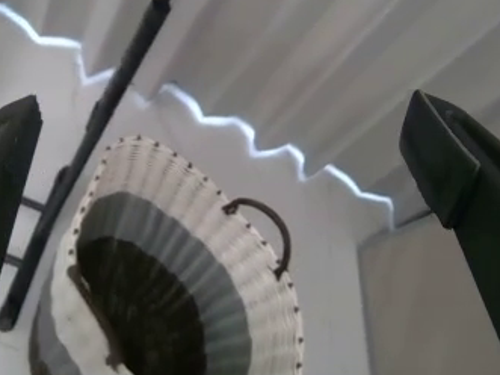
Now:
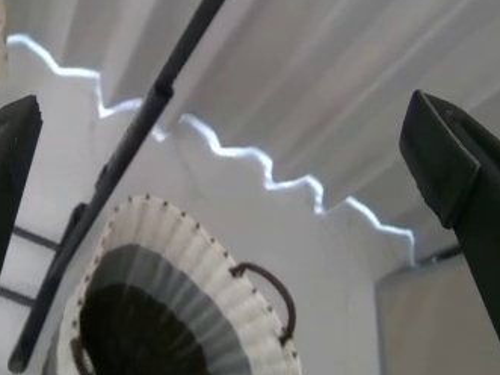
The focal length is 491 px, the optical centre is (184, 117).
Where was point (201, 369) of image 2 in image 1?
[193, 320]
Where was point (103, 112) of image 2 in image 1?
[85, 80]
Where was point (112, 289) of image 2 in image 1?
[101, 243]
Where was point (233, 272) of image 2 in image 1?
[226, 210]
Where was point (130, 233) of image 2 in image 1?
[120, 180]
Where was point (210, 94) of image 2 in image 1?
[190, 65]
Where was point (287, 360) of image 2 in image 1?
[283, 292]
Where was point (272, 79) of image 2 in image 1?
[254, 43]
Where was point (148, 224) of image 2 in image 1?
[139, 168]
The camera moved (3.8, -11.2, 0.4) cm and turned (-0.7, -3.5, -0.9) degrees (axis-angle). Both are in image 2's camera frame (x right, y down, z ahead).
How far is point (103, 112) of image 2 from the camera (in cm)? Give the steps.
In image 1: (85, 80)
Lens distortion: small
Corrected for the turn = (85, 80) rotated by (0.7, 3.5, 0.9) degrees = (116, 73)
Disparity in y = 73 - 112 = -39 px
Pixels from centre = 73 - 117 = -44 px
Depth = (focal length · move down - pixels from centre · move ahead) / disparity = (491 · (-11.2) - (-44) · 0.4) / (-39) = (-5499.2 - (-17.6)) / (-39) = -5481.6 / (-39) = 140.6 cm
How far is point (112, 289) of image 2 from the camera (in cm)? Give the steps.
In image 1: (101, 243)
Lens distortion: small
Corrected for the turn = (101, 243) rotated by (0.7, 3.5, 0.9) degrees = (130, 235)
Disparity in y = 235 - 289 = -54 px
Pixels from centre = 235 - 117 = 118 px
Depth = (focal length · move down - pixels from centre · move ahead) / disparity = (491 · (-11.2) - 118 · 0.4) / (-54) = (-5499.2 - 47.2) / (-54) = -5546.4 / (-54) = 102.7 cm
